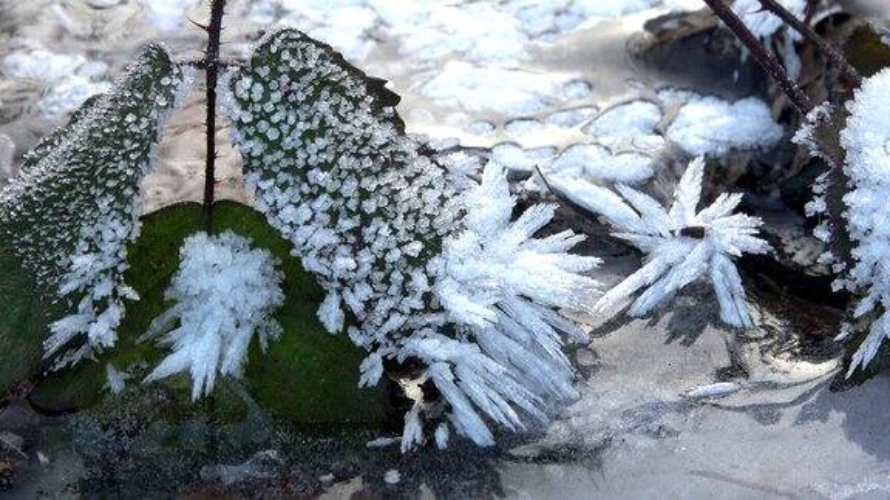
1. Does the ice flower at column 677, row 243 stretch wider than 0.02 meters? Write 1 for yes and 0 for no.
1
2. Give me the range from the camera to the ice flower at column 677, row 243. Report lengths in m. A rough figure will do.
0.29
